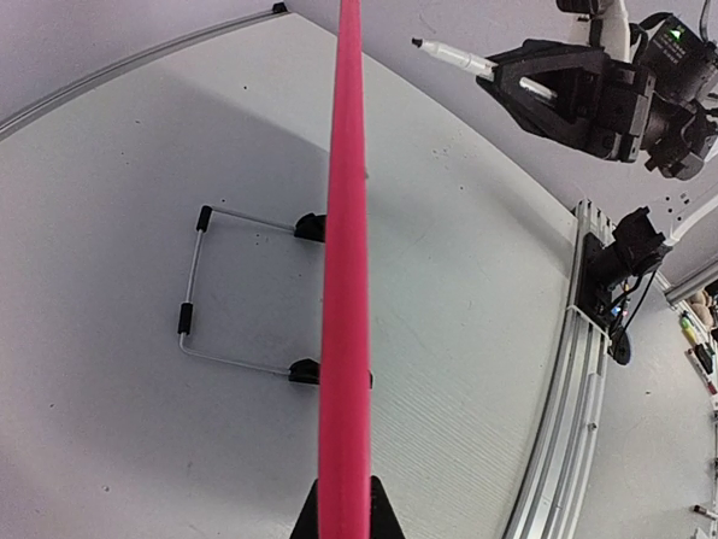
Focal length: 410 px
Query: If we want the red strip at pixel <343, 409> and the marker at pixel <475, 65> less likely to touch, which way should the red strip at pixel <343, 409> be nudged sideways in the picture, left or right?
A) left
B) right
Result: A)
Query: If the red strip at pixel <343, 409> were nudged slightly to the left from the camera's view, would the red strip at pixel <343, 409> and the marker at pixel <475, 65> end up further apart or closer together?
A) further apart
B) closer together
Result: A)
